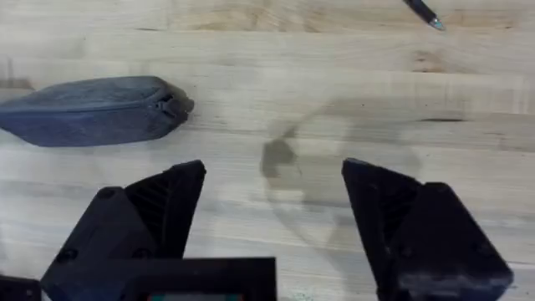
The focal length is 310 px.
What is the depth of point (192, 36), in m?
0.41
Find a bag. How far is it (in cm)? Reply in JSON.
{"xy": [92, 109], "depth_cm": 34.1}
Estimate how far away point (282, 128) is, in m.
0.41
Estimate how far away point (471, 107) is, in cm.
37.6
